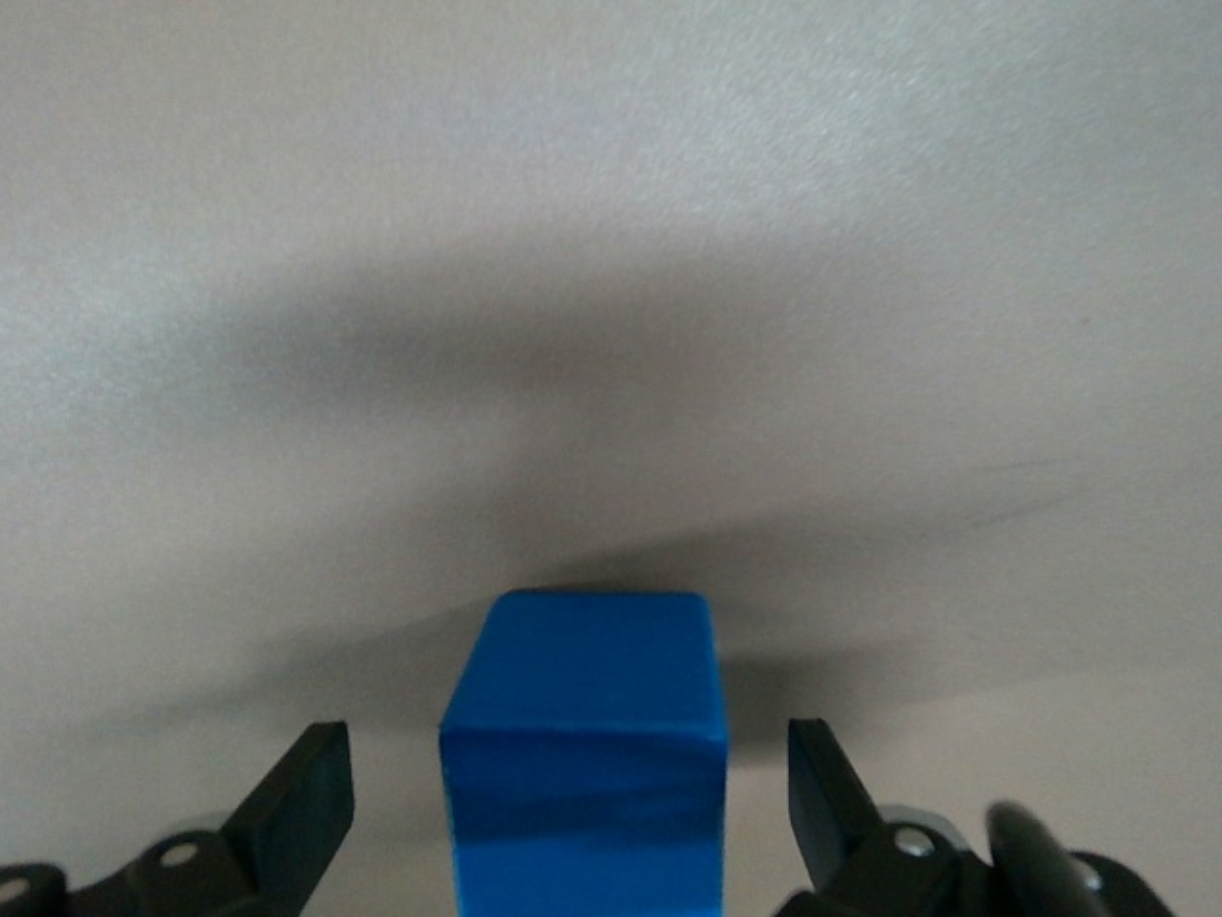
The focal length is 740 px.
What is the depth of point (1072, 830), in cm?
17.8
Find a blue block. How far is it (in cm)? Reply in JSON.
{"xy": [583, 726], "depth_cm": 12.4}
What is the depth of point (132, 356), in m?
0.16
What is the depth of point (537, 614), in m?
0.16
